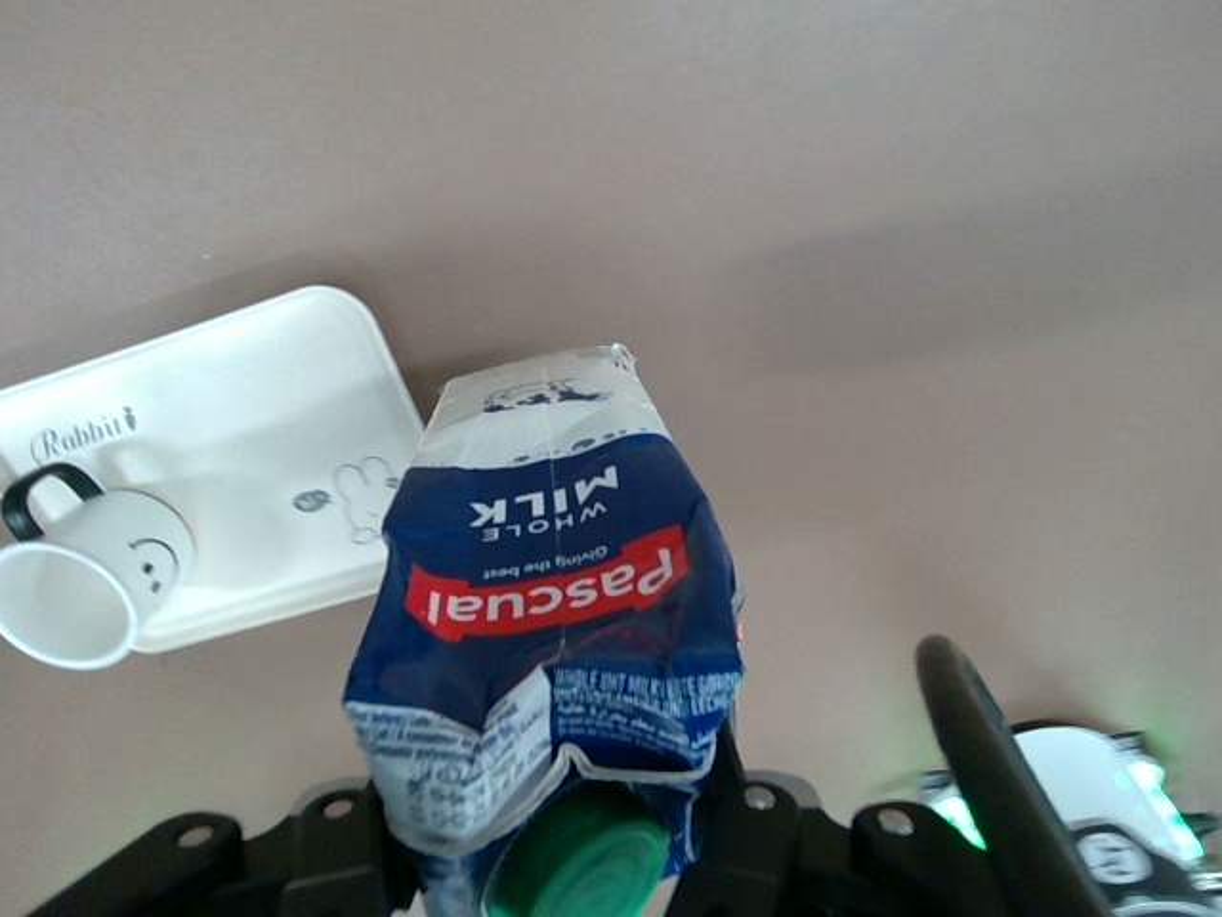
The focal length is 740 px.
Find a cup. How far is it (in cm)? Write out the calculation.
Location: (83, 583)
Edge pixels: (46, 662), (112, 489)
Apparent span = sqrt((112 - 46)^2 + (662 - 489)^2) = 185 px
True span: about 11.5 cm
Distance from the camera = focal length * true span / apparent span = 740 * 11.5 / 185 = 46.0 cm
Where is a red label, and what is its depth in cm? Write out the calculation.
Location: (455, 610)
Edge pixels: (405, 609), (686, 565)
Apparent span = sqrt((686 - 405)^2 + (609 - 565)^2) = 284 px
True span: about 5.1 cm
Distance from the camera = focal length * true span / apparent span = 740 * 5.1 / 284 = 13.3 cm
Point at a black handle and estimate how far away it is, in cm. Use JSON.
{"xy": [20, 520], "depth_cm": 44.0}
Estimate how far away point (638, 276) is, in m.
0.460
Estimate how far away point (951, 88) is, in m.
0.412
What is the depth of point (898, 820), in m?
0.104
